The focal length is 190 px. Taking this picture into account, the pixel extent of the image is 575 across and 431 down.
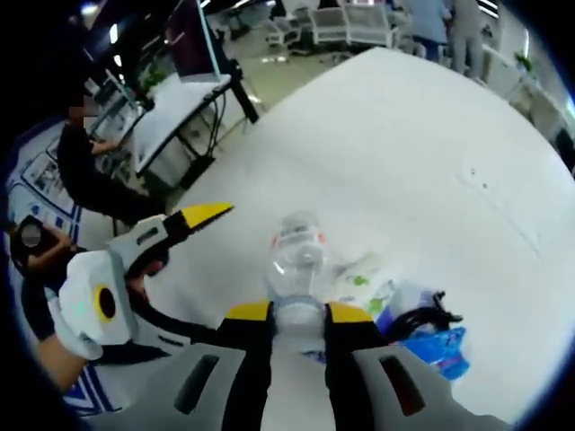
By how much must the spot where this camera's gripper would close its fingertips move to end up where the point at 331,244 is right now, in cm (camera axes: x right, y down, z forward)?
(3.6, -2.0, 13.1)

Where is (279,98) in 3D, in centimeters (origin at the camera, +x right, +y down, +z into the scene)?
(-18.5, -135.0, 181.5)

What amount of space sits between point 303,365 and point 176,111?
516 millimetres

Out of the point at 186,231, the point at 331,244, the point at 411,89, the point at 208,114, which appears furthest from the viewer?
the point at 208,114

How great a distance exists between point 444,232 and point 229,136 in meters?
1.950

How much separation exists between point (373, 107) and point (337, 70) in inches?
9.97

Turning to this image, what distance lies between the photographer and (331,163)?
31.3 cm

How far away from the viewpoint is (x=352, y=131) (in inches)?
13.11

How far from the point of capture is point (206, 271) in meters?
0.292

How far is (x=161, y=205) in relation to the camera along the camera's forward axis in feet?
5.309

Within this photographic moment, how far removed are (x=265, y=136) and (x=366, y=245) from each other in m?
0.307

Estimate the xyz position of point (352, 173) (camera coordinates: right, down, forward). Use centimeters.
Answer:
(9.1, -7.4, 29.5)

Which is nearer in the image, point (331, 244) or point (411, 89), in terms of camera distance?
point (331, 244)

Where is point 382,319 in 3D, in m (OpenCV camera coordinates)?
(0.104, 0.121, 0.191)

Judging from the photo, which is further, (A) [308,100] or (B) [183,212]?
(A) [308,100]

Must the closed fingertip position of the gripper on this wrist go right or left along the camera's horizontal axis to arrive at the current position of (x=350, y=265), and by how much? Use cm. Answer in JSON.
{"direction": "right", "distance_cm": 6.0}

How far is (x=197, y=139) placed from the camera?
5.972ft

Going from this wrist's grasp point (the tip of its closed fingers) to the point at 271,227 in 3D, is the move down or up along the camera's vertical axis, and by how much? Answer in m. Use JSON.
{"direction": "up", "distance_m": 0.042}

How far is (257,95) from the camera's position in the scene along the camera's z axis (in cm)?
198.2

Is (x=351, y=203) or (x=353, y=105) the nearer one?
(x=351, y=203)

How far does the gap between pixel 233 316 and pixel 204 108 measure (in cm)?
37.1

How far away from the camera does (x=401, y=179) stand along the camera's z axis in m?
0.269

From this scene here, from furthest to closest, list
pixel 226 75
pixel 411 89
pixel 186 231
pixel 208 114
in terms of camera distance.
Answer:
pixel 208 114
pixel 411 89
pixel 226 75
pixel 186 231

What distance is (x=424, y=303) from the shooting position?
18.1 cm

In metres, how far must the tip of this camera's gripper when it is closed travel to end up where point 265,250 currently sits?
0.163

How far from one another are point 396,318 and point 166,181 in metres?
1.934

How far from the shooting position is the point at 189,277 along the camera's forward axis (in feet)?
0.973
